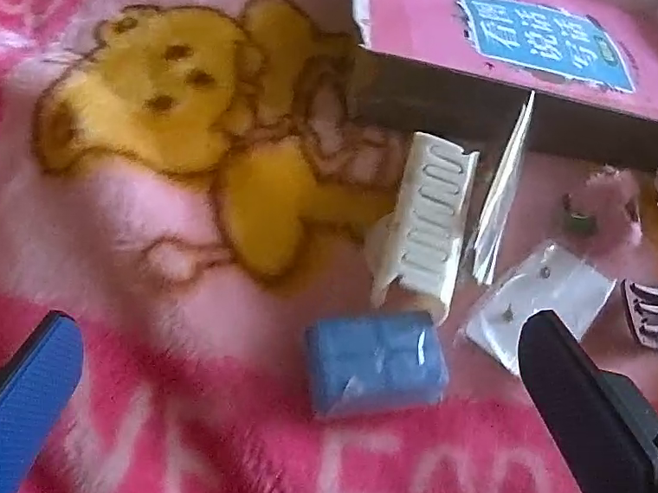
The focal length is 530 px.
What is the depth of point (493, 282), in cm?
20.5
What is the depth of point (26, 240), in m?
0.189
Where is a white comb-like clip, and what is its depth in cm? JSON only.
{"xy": [428, 227], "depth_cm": 18.2}
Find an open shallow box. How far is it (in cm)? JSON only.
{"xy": [540, 106], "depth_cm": 22.8}
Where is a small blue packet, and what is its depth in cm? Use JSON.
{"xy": [376, 374], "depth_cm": 15.7}
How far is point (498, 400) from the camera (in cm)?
17.5
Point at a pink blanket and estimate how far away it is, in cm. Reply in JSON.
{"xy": [90, 227], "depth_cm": 18.7}
